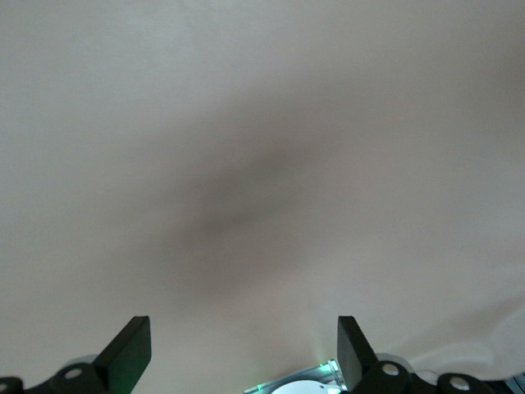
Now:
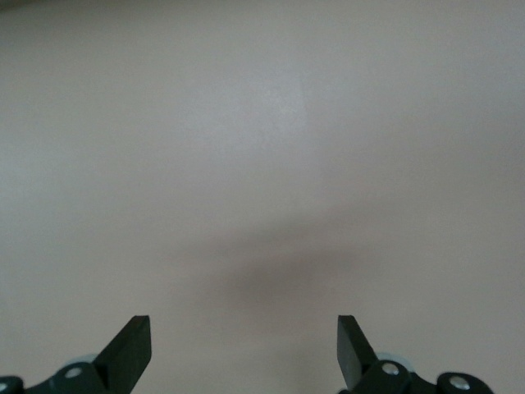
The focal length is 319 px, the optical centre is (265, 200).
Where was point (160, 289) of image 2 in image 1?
[70, 292]
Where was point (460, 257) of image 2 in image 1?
[408, 188]
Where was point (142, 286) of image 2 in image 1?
[46, 294]
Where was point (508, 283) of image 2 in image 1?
[457, 205]
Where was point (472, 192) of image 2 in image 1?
[419, 111]
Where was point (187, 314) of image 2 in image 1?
[113, 310]
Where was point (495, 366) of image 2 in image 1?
[443, 283]
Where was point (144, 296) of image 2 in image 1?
[54, 303]
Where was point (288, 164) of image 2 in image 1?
[183, 116]
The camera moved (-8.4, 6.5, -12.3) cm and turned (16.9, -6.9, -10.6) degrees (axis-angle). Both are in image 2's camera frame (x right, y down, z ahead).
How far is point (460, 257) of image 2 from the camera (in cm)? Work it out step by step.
Match in image 1: (408, 188)
Lens distortion: small
Corrected for the turn = (408, 188) rotated by (-16.9, 6.9, 10.6) degrees = (456, 320)
Disparity in y = 320 - 257 = 63 px
Pixels from centre = 320 - 200 = 120 px
Depth = (focal length * move down - pixels from centre * move ahead) / disparity = (319 * 6.5 - 120 * (-12.3)) / 63 = (2073.5 - (-1476)) / 63 = 3549.5 / 63 = 56.3 cm
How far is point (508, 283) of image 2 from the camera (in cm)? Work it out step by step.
Match in image 1: (457, 205)
Lens distortion: small
Corrected for the turn = (457, 205) rotated by (-16.9, 6.9, 10.6) degrees = (516, 353)
Disparity in y = 353 - 283 = 70 px
Pixels from centre = 353 - 200 = 153 px
Depth = (focal length * move down - pixels from centre * move ahead) / disparity = (319 * 6.5 - 153 * (-12.3)) / 70 = (2073.5 - (-1881.9)) / 70 = 3955.4 / 70 = 56.5 cm
